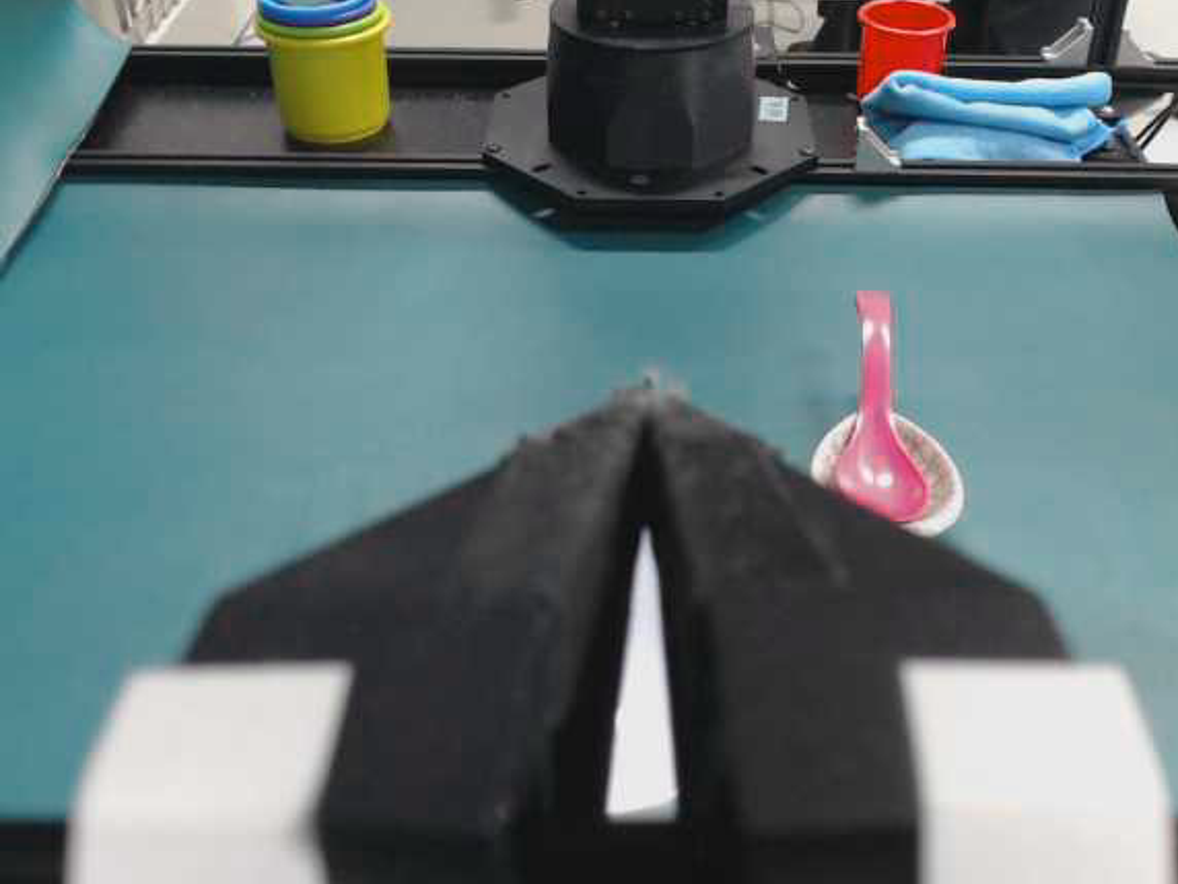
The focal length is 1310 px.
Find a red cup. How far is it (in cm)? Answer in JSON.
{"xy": [905, 40], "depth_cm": 84.6}
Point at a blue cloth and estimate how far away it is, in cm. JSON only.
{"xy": [989, 112], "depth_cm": 81.4}
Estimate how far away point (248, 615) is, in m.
0.07
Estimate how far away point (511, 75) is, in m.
0.89
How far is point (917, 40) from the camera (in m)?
0.85
